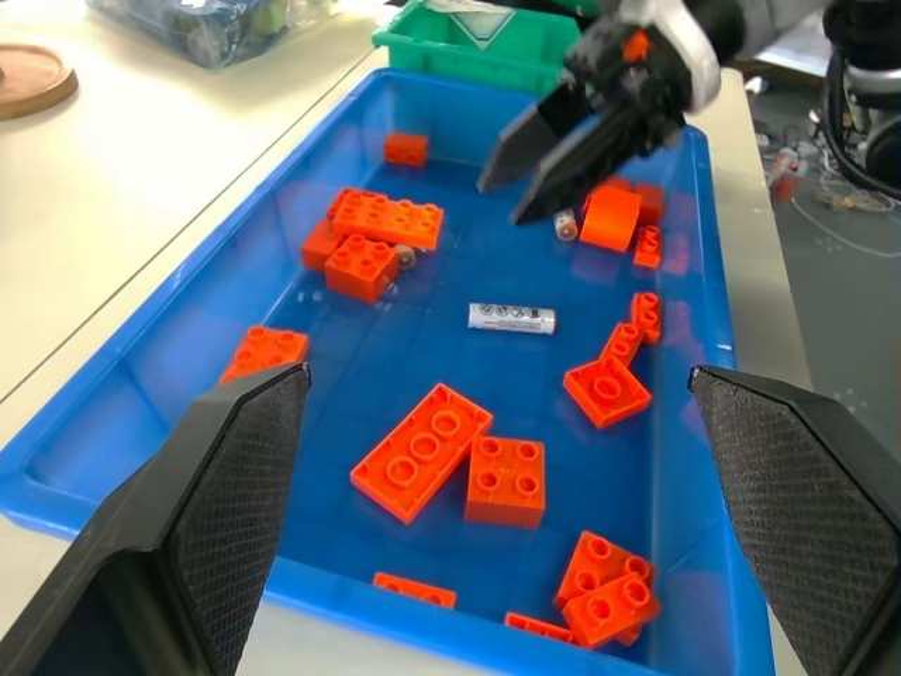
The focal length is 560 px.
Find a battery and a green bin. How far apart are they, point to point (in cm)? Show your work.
Battery: pixel (510, 317), depth ≈ 29.5 cm
Green bin: pixel (437, 55), depth ≈ 39.6 cm
Difference across the image ≈ 19.8 cm
Depth difference = 39.6 - 29.5 = 10.1 cm
Straight-line distance = √(difference across the image² + depth difference²) = √(19.8² + 10.1²) = 22.2 cm
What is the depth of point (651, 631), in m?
0.197
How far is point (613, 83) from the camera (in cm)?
25.8
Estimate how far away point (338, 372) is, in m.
0.273
